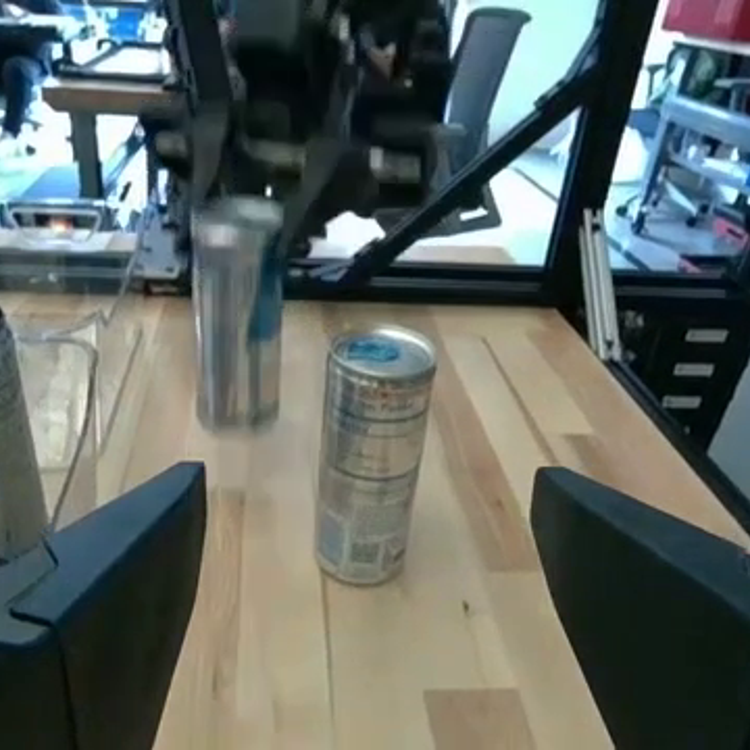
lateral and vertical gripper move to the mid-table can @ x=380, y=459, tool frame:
23 millimetres to the right, 94 millimetres down
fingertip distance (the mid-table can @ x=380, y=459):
225 millimetres
